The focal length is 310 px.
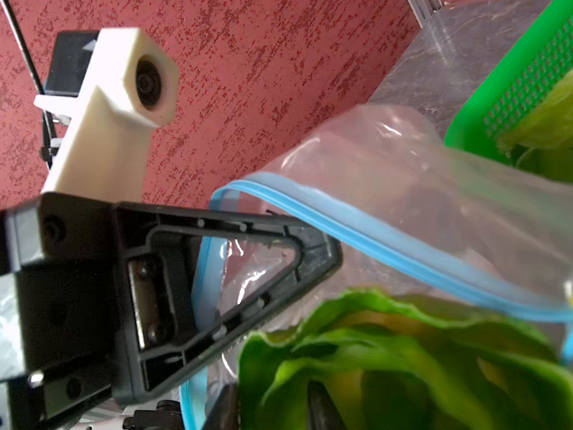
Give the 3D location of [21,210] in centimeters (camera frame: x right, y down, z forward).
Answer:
(-7.7, -0.1, 8.5)

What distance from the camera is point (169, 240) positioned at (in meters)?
0.113

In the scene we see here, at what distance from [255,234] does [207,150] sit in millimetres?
484

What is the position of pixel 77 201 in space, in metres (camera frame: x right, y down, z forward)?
(-0.068, -0.004, 0.096)

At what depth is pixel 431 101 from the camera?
504 millimetres

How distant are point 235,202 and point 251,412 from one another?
0.218 feet

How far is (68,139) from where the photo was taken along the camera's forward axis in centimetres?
11.6

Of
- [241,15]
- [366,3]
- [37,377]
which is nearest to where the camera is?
[37,377]

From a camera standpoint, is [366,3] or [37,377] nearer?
[37,377]

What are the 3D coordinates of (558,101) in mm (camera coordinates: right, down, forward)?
(219, -85, 269)

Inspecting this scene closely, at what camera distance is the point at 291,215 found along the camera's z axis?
116mm

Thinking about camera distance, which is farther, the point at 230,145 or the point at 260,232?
the point at 230,145

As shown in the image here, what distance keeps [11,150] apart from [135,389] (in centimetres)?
50.7

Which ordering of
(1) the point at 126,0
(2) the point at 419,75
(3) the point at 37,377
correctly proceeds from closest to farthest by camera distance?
(3) the point at 37,377
(1) the point at 126,0
(2) the point at 419,75

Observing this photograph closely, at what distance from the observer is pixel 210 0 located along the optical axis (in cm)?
48.9

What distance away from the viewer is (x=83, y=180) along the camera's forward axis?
122 mm

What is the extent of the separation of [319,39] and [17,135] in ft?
1.696

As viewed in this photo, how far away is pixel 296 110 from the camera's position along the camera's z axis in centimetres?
61.5

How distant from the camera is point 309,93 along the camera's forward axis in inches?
24.24

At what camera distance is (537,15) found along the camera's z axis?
17.83 inches

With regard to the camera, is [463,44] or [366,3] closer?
[463,44]

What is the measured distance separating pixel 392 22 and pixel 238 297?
69.3cm

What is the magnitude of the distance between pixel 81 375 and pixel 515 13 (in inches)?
25.13
